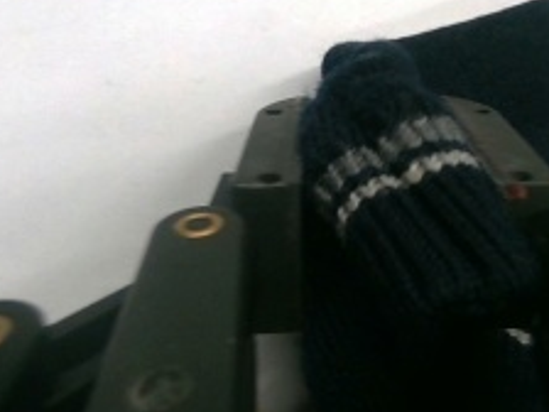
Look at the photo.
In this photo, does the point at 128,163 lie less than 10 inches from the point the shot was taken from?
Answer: yes
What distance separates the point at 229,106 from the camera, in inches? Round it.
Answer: about 6 inches
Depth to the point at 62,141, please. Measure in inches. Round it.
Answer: about 6 inches
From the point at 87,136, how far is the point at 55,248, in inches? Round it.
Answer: about 1 inch
